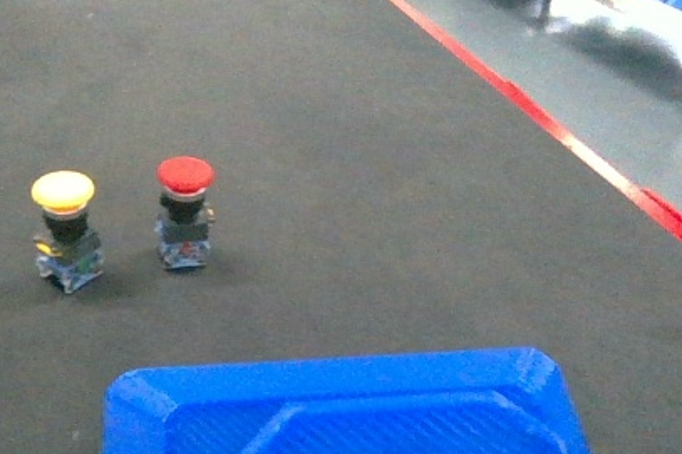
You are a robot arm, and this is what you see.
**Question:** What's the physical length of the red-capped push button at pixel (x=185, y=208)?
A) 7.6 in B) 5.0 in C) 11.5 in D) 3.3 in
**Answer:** D

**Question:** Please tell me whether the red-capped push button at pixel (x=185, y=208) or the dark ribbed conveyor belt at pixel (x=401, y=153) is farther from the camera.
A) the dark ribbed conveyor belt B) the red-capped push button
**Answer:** A

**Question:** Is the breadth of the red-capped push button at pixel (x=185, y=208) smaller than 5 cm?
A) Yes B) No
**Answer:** A

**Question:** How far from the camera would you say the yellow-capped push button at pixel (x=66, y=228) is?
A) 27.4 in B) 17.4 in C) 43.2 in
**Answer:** B

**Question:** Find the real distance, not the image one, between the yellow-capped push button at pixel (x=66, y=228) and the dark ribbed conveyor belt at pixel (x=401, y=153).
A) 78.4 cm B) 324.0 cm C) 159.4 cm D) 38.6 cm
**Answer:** D

